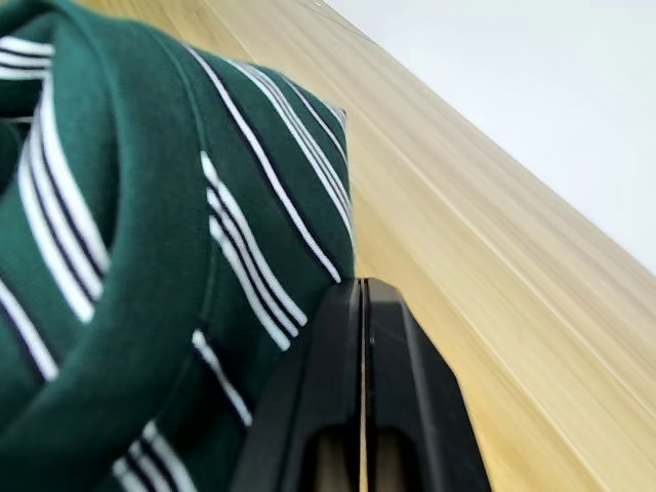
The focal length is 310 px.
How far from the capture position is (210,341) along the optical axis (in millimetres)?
74

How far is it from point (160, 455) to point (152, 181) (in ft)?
0.20

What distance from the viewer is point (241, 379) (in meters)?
0.08

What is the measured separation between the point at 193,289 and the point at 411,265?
0.663ft

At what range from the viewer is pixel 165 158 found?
0.238ft

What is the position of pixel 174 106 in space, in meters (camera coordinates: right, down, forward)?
(-0.039, -0.039, 0.078)

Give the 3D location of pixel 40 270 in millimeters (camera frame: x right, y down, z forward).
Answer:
(-60, 2, 63)

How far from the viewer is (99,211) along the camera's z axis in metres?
0.07

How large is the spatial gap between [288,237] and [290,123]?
4.0 cm

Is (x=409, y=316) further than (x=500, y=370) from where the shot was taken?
No

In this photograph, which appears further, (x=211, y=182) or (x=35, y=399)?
(x=211, y=182)

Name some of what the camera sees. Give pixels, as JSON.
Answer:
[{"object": "cloth", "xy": [124, 205]}]

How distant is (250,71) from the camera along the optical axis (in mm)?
102

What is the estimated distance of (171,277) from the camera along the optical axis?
7.0 centimetres

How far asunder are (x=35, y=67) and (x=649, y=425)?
41.6cm

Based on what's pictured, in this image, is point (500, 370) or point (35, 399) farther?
point (500, 370)

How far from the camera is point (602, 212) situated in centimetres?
54.0

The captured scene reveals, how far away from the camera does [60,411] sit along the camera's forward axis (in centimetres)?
5.9
